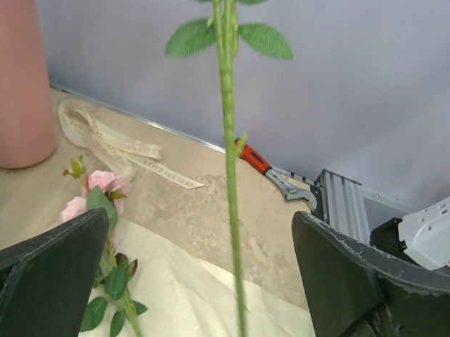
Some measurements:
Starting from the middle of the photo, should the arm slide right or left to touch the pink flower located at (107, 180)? Left
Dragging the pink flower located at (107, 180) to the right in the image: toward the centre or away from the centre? Toward the centre
